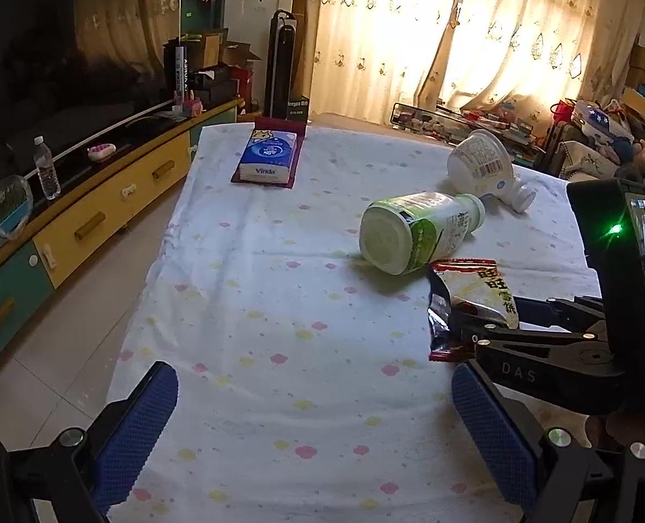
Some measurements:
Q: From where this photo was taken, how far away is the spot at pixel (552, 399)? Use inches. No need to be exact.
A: Around 5 inches.
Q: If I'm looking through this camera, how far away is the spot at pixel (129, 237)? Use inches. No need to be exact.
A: Around 51 inches.
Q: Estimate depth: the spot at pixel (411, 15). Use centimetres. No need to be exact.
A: Around 208 centimetres.
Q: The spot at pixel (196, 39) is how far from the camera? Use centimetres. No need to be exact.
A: Around 151 centimetres.
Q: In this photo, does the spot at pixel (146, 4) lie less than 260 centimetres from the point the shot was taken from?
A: Yes.
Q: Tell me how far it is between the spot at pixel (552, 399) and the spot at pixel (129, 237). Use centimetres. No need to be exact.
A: Around 151 centimetres.
